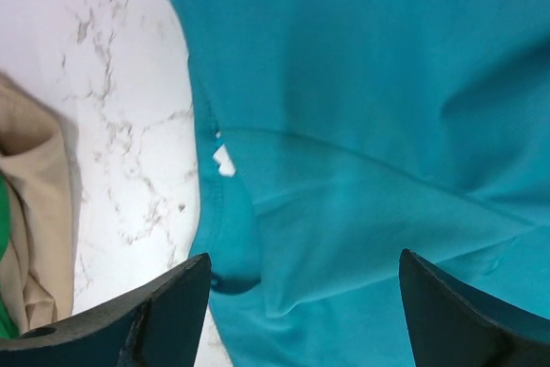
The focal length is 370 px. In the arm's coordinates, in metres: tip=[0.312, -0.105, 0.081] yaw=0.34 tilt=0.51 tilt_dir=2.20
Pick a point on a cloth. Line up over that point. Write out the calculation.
Cloth: at (389, 120)
Going straight down, the gripper lands at: (321, 210)
Offset right in the image ≈ 0.033 m
Offset up in the image ≈ 0.049 m
Image right, in the arm's axes = (cos(yaw), sin(yaw)) = (cos(0.34), sin(0.34)) = (0.943, 0.333)
Image up, in the arm's axes = (-sin(yaw), cos(yaw)) = (-0.333, 0.943)
Move = offset right × image right + offset up × image up = 0.033 × (0.943, 0.333) + 0.049 × (-0.333, 0.943) = (0.015, 0.057) m
Goal = tip + move = (0.312, -0.105) + (0.015, 0.057) = (0.327, -0.048) m
Distance to move = √(0.015² + 0.057²) = 0.059 m
Lined up already (within 0.02 m)? 0.059 ≥ 0.02, so no
